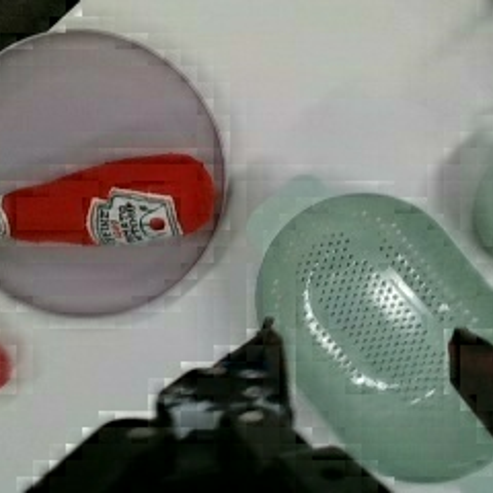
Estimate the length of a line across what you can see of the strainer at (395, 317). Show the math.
Physical span ≈ 17.4 cm
Opposite edges: (302, 391), (468, 260)
Span in the image = sqrt((468 - 302)^2 + (391 - 260)^2) = 211 px
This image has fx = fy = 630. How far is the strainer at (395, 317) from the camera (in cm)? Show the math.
Distance from the camera = focal length * physical span / span in the image = 630 * 17.4 / 211 = 52.0 cm
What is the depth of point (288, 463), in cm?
8.8
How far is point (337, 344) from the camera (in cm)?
53.4
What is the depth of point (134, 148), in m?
0.557
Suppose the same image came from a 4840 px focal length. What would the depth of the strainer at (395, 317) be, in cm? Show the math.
Distance from the camera = focal length * physical span / span in the image = 4840 * 17.4 / 211 = 399.1 cm
